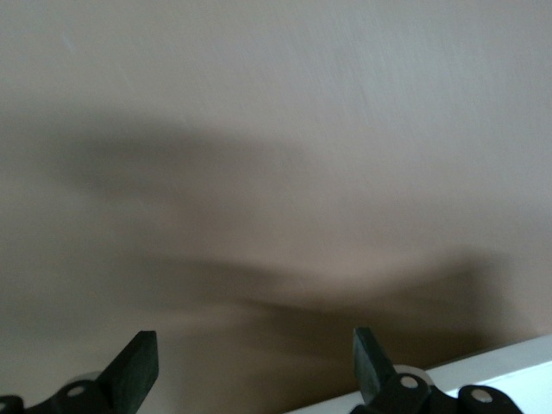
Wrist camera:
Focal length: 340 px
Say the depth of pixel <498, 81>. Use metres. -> ~0.184 metres.
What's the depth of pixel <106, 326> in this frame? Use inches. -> ~8.4 inches.
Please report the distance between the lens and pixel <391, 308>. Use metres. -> ~0.224 metres.
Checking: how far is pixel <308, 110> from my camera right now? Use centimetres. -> ~18.2 centimetres.
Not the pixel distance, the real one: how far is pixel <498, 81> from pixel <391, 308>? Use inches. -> ~5.9 inches.
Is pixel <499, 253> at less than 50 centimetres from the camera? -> Yes.
